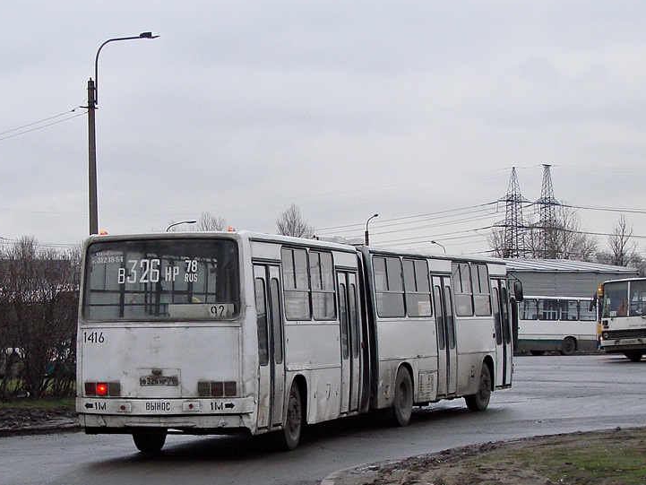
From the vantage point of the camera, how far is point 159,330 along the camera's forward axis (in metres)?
14.3

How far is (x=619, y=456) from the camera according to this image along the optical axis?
1274cm

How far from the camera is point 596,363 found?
4254 centimetres

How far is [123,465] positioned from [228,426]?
4.82ft

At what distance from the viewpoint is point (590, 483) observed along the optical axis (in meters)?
10.9

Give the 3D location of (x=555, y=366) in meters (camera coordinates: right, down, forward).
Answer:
(8.32, 4.41, 40.53)

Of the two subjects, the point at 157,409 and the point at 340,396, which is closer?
the point at 157,409

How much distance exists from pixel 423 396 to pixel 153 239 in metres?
7.32

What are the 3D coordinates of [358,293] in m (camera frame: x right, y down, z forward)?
(0.57, 0.81, 18.07)

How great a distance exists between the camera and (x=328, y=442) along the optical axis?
17004 mm

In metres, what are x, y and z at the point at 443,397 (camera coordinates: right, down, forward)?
(2.23, 2.88, 21.08)

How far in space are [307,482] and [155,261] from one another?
3.63 meters

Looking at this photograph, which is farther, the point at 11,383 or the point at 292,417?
the point at 11,383

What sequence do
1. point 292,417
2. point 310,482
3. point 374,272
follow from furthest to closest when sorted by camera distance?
1. point 374,272
2. point 292,417
3. point 310,482

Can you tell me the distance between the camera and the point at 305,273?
1622cm

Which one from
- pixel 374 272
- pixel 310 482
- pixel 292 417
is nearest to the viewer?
pixel 310 482

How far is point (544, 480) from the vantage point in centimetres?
1121

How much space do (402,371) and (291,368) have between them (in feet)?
14.7

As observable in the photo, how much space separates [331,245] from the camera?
17.3m

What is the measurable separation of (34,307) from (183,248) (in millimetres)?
9379

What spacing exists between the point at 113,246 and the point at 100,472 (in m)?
2.96

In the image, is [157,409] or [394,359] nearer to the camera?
[157,409]

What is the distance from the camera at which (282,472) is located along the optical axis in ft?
44.2
